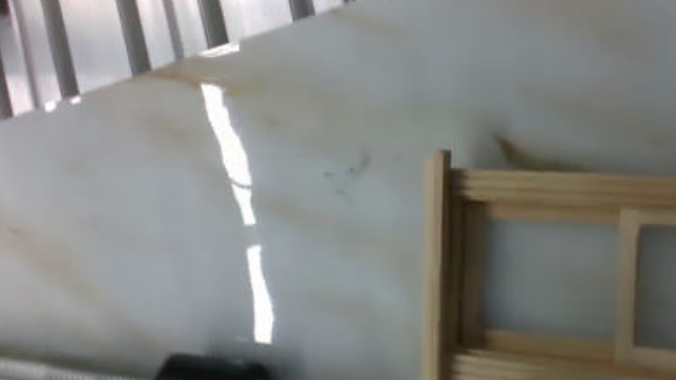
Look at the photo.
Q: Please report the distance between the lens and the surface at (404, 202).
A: 11.4 in.
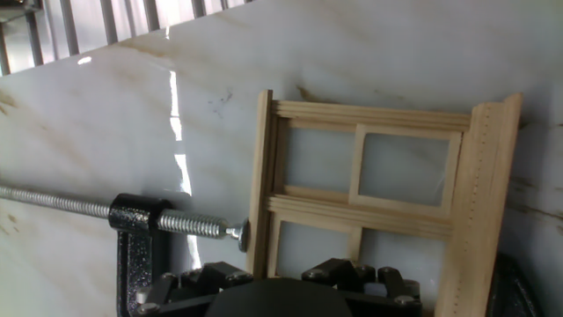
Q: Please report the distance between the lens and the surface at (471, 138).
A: 8.7 in.
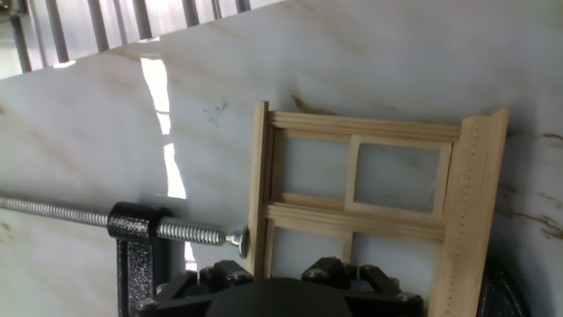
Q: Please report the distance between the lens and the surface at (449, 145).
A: 9.4 in.
